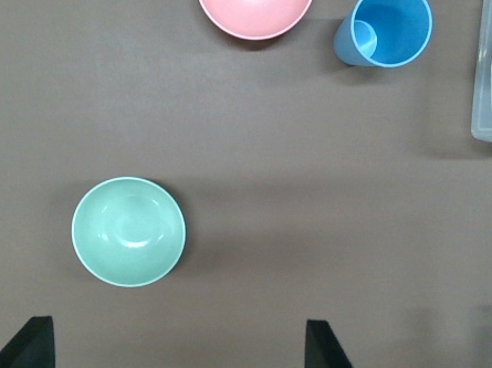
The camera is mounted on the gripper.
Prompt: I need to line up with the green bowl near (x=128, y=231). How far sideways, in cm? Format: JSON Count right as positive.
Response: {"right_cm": -9}

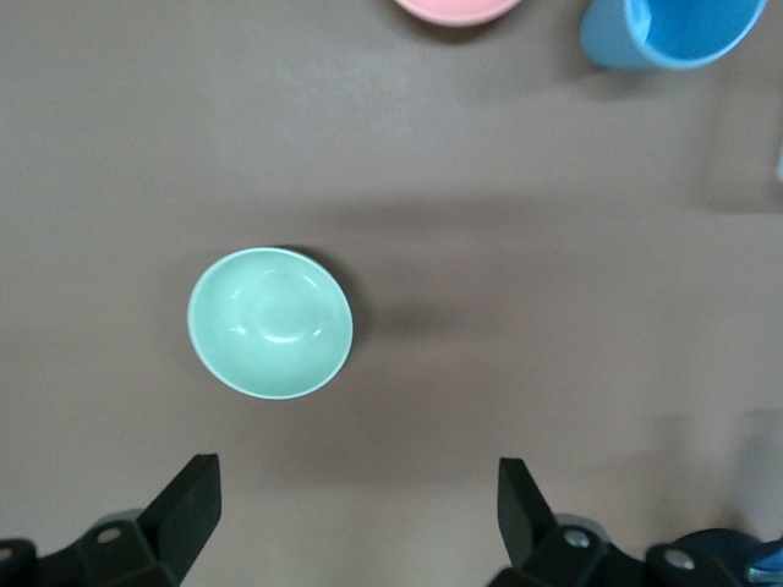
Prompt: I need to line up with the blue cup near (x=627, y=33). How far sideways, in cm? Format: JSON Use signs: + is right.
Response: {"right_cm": 15}

